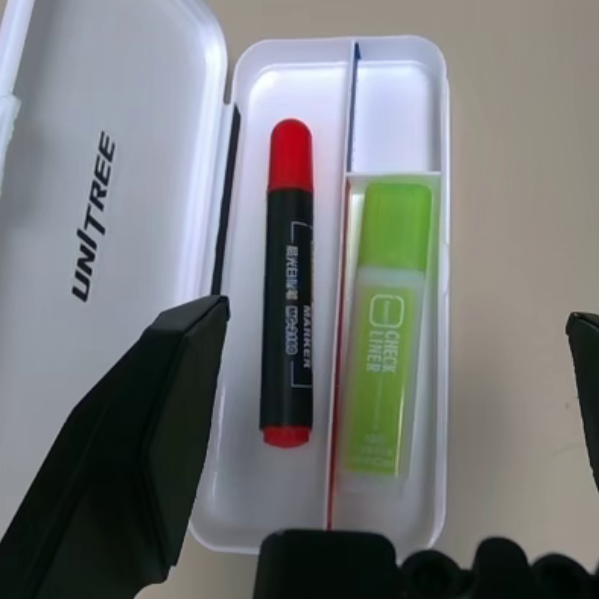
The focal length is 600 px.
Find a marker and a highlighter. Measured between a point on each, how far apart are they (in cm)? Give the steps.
Marker: pixel (286, 350), depth ≈ 20.6 cm
Highlighter: pixel (397, 210), depth ≈ 21.9 cm
Offset across the image ≈ 6.3 cm
Depth offset = 21.9 − 20.6 = 1.3 cm
Straight-line distance = √(offset across the image² + depth offset²) = √(6.3² + 1.3²) = 6.4 cm
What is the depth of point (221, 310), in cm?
11.6
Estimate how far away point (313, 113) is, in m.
0.24
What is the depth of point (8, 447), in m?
0.15
